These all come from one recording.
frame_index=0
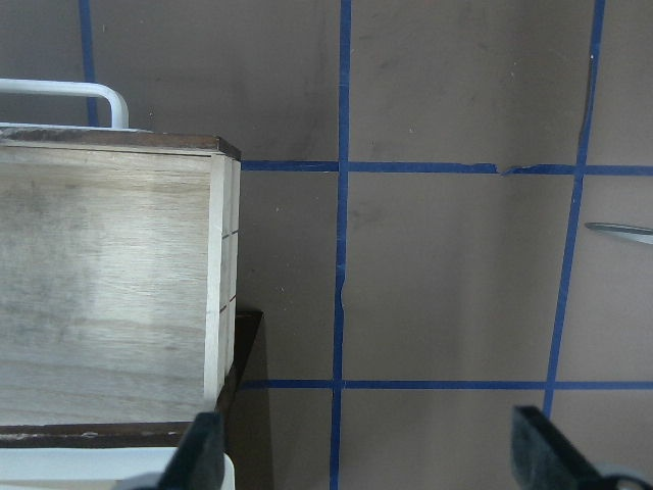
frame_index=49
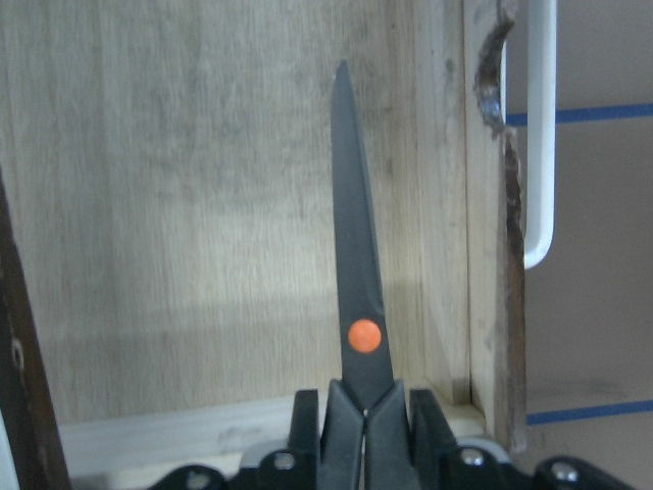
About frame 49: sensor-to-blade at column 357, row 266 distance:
5.6 inches
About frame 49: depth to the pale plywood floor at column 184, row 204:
9.3 inches
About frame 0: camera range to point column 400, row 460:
21.5 inches
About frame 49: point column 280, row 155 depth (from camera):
9.5 inches
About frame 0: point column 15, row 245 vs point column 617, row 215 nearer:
point column 15, row 245
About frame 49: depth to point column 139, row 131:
9.0 inches
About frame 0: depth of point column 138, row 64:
17.6 inches
